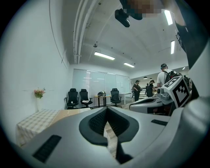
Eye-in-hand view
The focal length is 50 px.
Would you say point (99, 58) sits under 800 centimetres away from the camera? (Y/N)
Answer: Y
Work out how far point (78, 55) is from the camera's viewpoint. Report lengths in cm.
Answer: 189.2 centimetres
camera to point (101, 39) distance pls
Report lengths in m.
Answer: 2.025 metres
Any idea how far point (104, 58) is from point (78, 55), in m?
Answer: 2.099 metres
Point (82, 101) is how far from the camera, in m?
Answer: 2.329 metres
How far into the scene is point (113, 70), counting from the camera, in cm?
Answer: 406.0 centimetres
